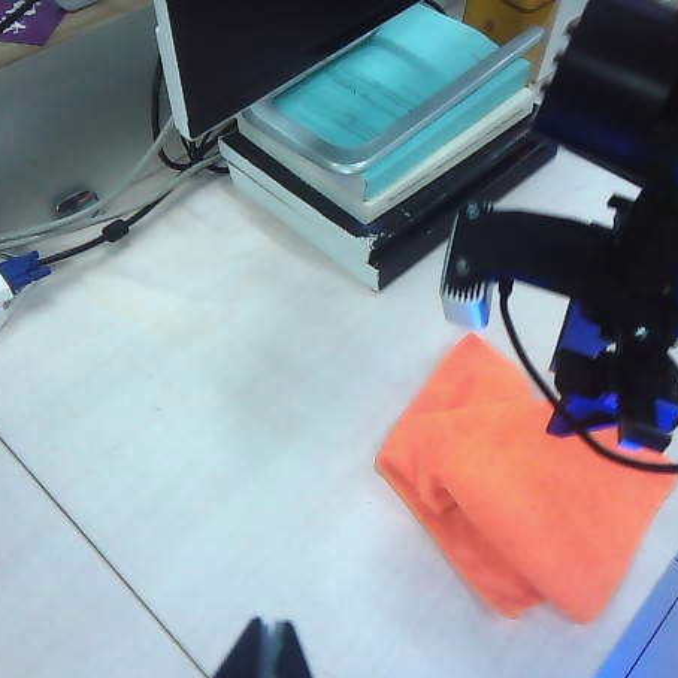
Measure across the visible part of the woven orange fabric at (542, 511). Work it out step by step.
True span ≈ 19.5 cm
Edges: (403, 415), (625, 569)
Apparent span = √((625 − 403)² + (569 − 415)²) = 270 px
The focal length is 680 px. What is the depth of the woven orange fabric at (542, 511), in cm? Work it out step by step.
Distance from the camera = focal length × true span / apparent span = 680 × 19.5 / 270 = 49.1 cm
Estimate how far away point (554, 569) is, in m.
0.48
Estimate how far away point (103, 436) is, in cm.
53.5
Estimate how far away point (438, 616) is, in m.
0.46
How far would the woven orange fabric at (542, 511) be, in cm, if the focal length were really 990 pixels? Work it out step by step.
Distance from the camera = focal length × true span / apparent span = 990 × 19.5 / 270 = 71.5 cm
